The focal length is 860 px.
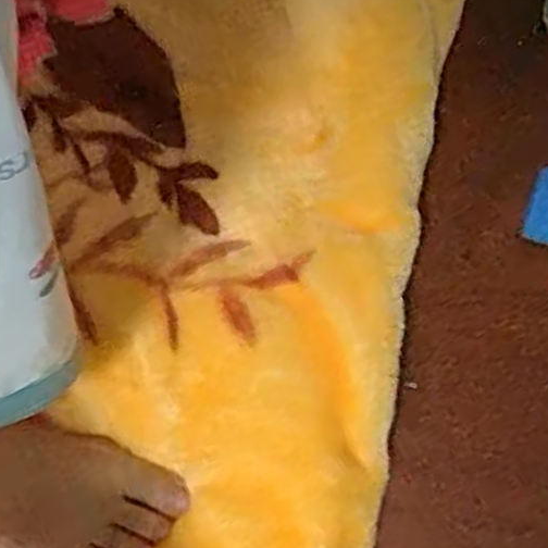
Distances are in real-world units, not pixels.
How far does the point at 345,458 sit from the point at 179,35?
0.29 meters

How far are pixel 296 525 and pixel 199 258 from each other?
0.17 m

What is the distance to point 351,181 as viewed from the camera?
20.27 inches

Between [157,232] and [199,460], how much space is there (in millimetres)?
142

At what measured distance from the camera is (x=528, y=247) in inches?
22.12

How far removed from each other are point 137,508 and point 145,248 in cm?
15.6

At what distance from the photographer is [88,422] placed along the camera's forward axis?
1.754 ft

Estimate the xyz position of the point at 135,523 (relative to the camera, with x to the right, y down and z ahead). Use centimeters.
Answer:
(-8.1, 14.6, 52.2)

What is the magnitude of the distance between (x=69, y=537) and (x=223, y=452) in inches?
4.06

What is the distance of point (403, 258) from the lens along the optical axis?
504 millimetres

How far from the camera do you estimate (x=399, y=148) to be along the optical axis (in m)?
0.51

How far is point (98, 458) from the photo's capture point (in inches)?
20.88

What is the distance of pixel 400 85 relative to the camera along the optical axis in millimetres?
517

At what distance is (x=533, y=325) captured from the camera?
21.74 inches

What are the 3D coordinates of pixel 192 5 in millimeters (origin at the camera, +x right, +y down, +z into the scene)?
(-54, -179, 570)

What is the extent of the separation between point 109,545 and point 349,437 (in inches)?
6.11

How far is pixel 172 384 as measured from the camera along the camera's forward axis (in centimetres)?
52.7

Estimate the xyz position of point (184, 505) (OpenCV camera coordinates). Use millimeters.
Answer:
(-52, 136, 521)
